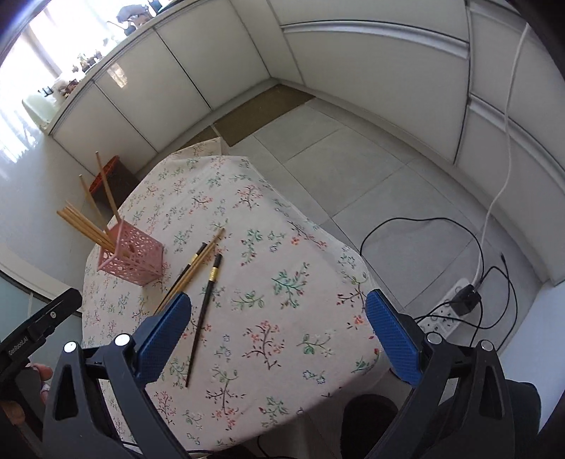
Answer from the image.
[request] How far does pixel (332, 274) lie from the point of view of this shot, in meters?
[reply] I'd say 0.234 m.
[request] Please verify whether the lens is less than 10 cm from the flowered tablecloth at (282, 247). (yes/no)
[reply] No
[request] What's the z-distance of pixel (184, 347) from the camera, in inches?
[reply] Around 10.0 in.
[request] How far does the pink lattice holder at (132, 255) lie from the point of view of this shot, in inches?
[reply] The depth is 11.3 in.
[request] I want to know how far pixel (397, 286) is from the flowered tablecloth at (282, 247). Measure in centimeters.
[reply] About 31.9 cm.
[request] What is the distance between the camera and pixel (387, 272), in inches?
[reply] It's roughly 17.8 in from the lens.
